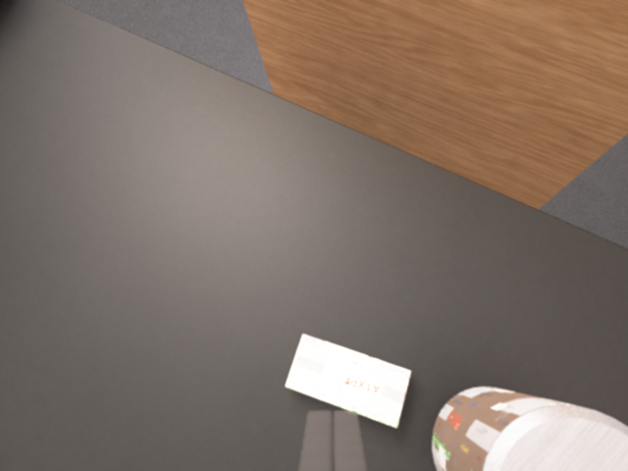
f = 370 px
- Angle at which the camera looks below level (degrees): 70 deg
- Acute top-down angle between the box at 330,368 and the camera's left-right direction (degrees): 19 deg
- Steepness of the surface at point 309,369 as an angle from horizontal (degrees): 0 deg
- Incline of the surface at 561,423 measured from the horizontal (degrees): 2 deg
